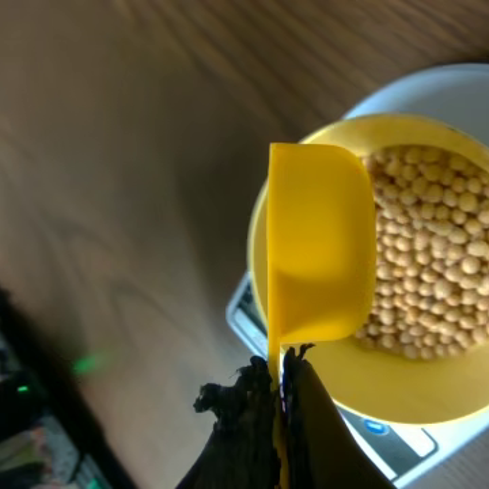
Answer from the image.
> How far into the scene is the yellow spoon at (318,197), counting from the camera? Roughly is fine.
5 inches
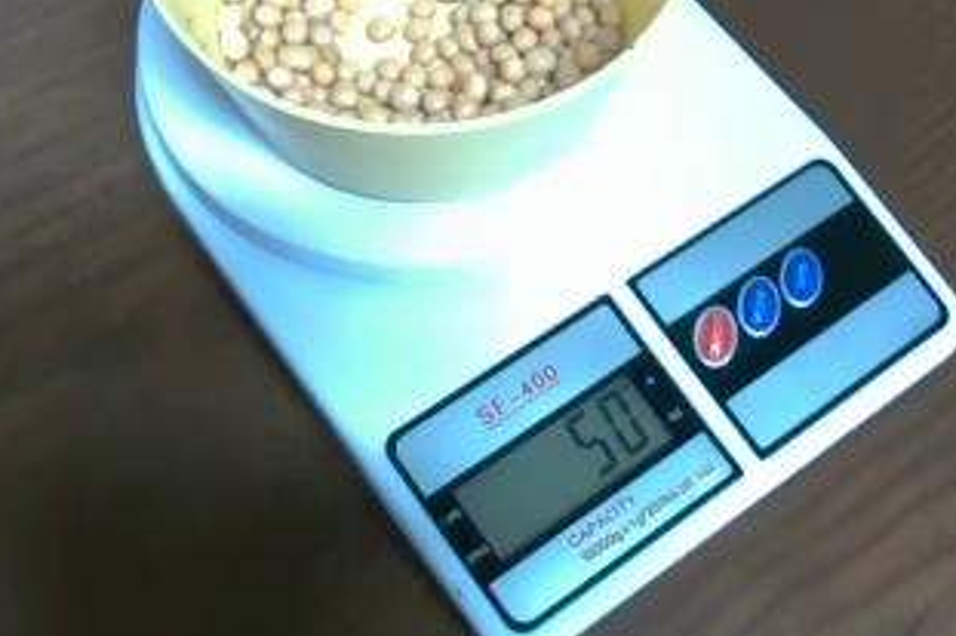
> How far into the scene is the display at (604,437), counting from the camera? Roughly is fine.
9 inches
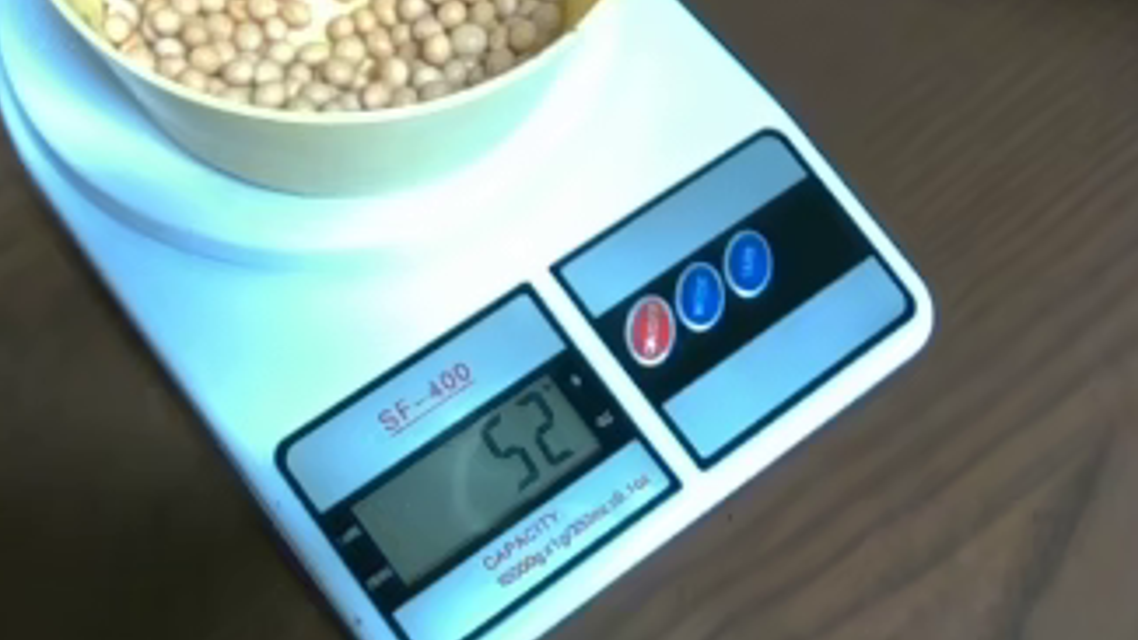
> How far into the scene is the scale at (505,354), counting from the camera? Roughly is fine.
10 inches
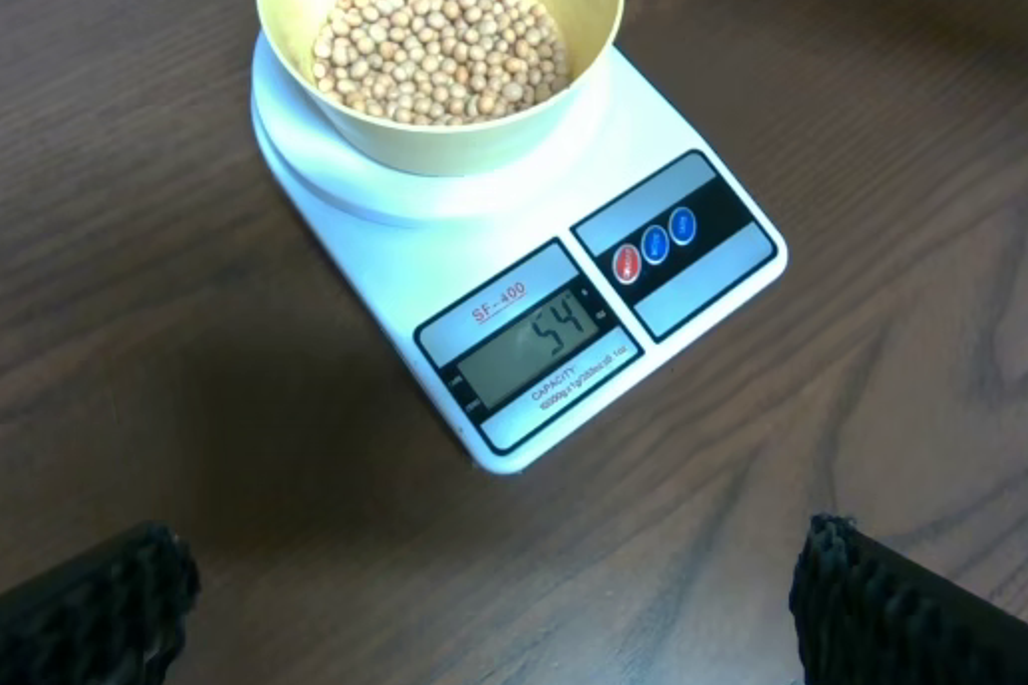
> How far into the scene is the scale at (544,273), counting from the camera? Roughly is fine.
10 inches
